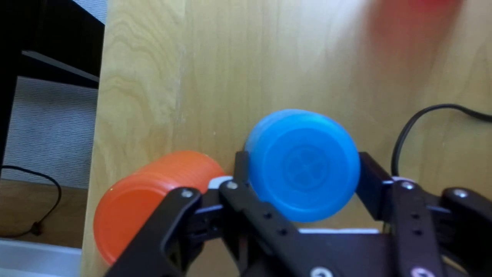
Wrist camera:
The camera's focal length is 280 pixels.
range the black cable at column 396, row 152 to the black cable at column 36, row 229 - 1.261 m
